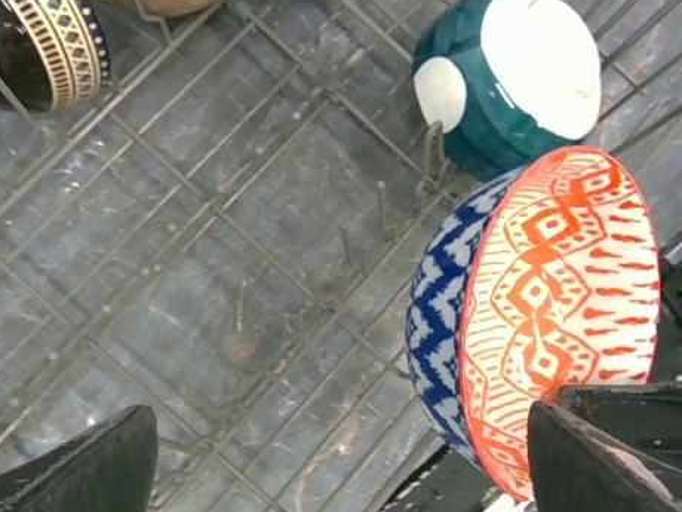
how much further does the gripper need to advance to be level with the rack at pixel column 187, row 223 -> roughly 24.4 cm
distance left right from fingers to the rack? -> 10.1 cm to the left
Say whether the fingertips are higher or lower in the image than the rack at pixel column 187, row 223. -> lower
